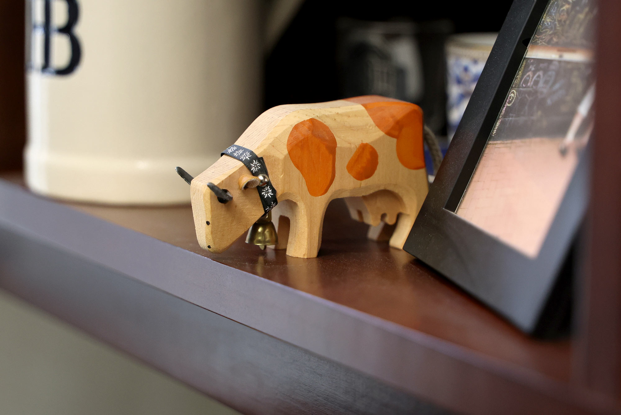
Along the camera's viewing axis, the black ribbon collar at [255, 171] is 36.8 centimetres out.
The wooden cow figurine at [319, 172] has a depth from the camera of 38.4 centimetres.
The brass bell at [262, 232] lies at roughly 39.1 centimetres from the camera.
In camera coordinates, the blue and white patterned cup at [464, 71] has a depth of 50.5 centimetres.
